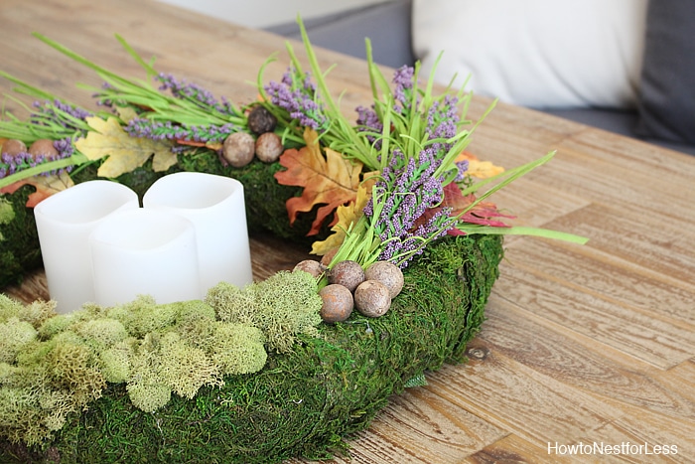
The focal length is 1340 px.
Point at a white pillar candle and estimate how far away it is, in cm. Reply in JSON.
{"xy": [73, 234], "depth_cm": 106.2}
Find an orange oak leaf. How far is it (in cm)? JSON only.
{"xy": [318, 180], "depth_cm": 119.1}
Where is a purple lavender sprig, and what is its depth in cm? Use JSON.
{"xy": [408, 206], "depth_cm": 105.7}
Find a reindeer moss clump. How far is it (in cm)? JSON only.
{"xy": [272, 307], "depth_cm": 95.7}
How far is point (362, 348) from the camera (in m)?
0.959
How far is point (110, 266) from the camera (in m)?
1.019
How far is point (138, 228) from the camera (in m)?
1.061
